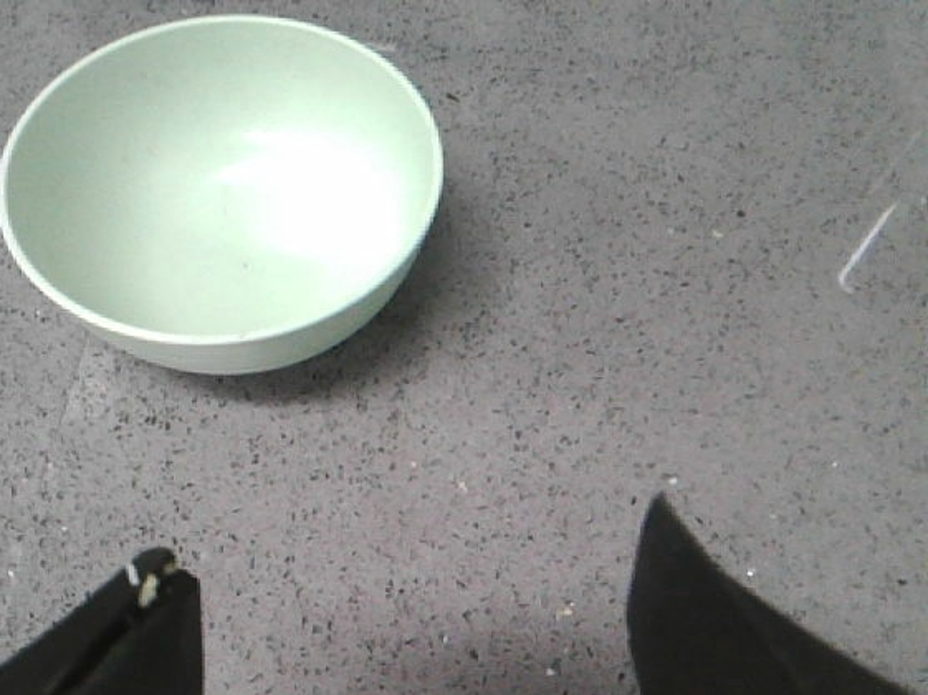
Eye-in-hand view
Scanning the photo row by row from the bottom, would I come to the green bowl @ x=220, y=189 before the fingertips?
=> no
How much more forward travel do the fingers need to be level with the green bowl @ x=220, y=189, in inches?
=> 8.6 inches
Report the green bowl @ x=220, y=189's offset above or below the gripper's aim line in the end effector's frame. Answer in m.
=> 0.029 metres up
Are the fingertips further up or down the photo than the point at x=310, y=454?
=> down
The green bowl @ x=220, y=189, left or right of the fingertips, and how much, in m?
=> 0.071 metres to the left
